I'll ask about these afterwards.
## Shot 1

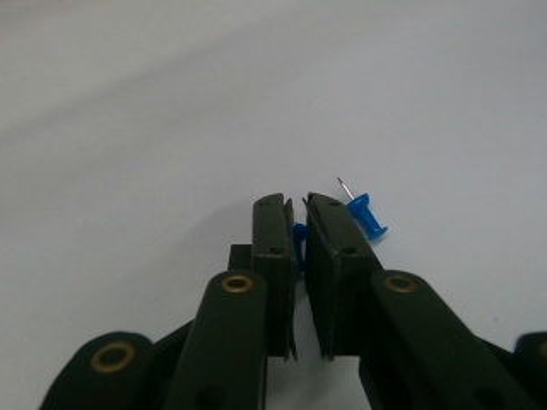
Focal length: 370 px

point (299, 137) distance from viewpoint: 0.135 meters
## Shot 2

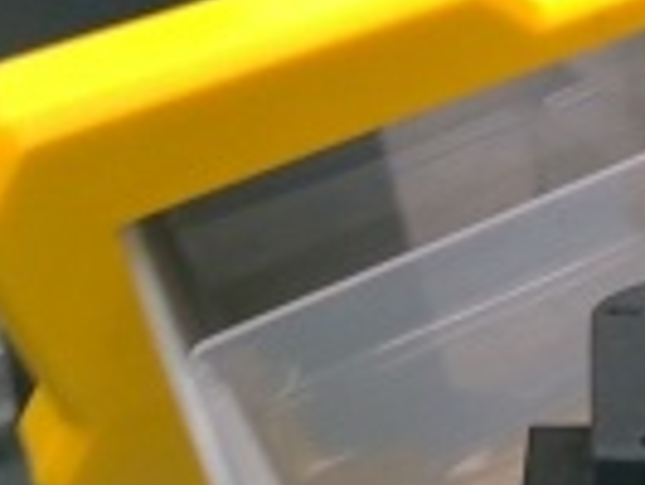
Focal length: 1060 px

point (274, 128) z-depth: 0.138 meters
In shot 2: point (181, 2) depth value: 0.146 meters
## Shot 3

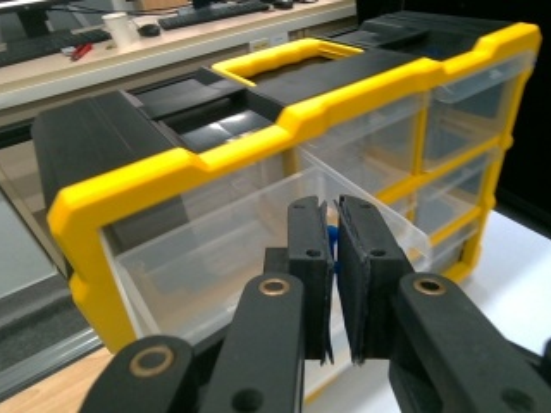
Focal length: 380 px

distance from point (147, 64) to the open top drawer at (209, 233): 1.172 meters
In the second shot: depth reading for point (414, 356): 0.137 meters
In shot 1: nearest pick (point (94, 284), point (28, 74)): Point (94, 284)
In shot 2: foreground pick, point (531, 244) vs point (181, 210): Point (531, 244)
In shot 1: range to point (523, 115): 0.148 meters
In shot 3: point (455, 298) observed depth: 0.066 meters
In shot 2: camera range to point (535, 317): 0.141 meters
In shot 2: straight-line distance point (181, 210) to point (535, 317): 0.051 meters
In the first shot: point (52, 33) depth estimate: 0.154 meters
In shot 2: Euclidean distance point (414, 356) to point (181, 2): 0.054 meters
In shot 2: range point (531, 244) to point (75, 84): 0.057 meters
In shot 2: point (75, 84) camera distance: 0.134 meters
